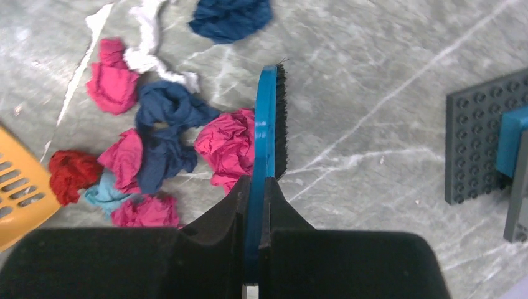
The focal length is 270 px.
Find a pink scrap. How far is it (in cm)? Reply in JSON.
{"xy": [111, 86], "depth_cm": 18.2}
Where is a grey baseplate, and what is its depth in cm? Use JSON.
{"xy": [512, 232], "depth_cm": 26.6}
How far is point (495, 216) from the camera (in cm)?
32.7
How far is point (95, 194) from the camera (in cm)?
21.1
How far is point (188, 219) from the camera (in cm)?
26.0
